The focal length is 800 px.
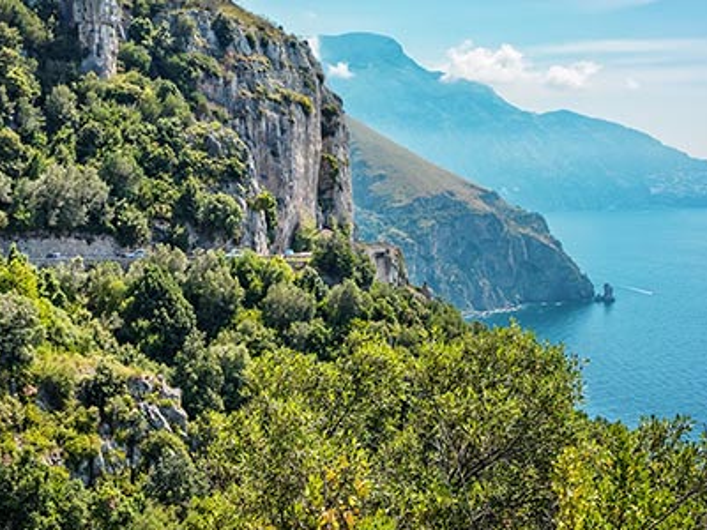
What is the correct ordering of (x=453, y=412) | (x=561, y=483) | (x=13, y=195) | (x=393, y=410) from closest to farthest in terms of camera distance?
(x=561, y=483) < (x=453, y=412) < (x=393, y=410) < (x=13, y=195)

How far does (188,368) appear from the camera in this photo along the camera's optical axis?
59134 mm

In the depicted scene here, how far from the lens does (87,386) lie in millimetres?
49316

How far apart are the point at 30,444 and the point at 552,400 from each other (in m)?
28.5

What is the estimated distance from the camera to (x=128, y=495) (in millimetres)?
46298

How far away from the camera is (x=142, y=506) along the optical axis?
46.0 m

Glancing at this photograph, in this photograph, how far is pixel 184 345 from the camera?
62494 millimetres

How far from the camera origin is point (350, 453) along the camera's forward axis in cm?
2925

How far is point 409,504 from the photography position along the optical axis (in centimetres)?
2709

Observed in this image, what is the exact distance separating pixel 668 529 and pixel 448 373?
1318cm

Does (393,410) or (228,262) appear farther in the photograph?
(228,262)

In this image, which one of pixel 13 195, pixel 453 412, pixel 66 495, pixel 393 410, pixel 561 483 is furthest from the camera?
pixel 13 195

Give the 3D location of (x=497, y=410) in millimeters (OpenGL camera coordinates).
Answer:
(5359, -5423, -29330)

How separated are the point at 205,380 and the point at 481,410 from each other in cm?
3354

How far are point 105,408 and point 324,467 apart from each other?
85.2 feet

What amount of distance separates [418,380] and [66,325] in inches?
1125

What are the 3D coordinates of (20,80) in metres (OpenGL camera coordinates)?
(-33.03, 18.45, -83.53)

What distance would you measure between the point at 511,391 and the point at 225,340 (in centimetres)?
3745

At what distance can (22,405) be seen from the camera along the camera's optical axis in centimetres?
4581

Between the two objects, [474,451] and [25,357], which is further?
[25,357]

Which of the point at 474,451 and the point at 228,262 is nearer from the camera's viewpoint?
the point at 474,451

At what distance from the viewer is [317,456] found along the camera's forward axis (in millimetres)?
27145

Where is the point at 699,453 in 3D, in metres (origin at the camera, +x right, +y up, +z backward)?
(11.93, -6.51, -26.60)
